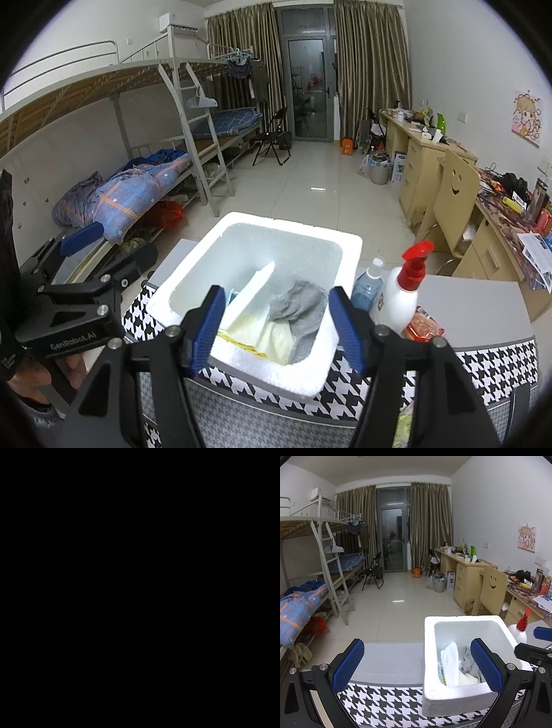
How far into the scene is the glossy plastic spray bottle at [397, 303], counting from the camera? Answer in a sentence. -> That's 184 millimeters.
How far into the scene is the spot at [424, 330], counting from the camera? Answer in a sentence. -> That's 247 millimeters.
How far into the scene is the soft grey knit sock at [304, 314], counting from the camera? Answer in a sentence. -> That's 286 millimeters.
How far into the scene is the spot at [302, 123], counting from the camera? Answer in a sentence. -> That's 3390 millimeters.
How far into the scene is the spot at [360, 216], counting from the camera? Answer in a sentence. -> That's 1764 millimeters.
